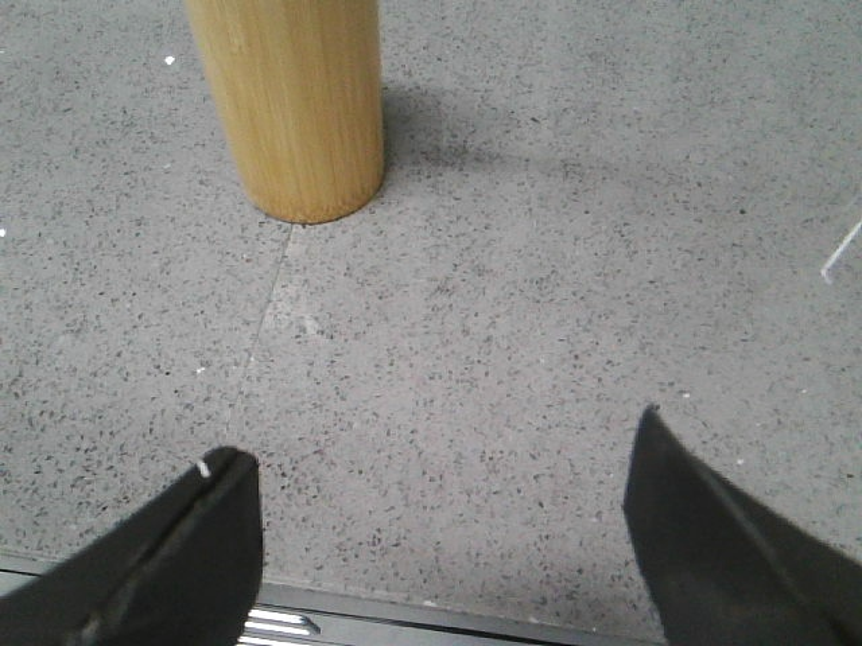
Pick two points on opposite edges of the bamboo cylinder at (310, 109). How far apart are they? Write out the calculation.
True size ≈ 7.5 cm
Edges: (218, 112), (381, 107)
Size in pixels = √((381 - 218)² + (112 - 107)²) = 163 px
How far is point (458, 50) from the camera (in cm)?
43.0
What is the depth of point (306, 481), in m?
0.276
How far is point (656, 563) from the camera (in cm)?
10.3
